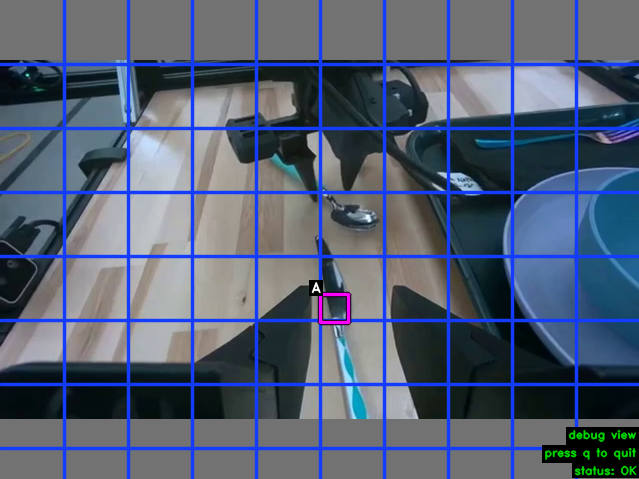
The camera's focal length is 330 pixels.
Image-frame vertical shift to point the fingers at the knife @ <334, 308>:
down
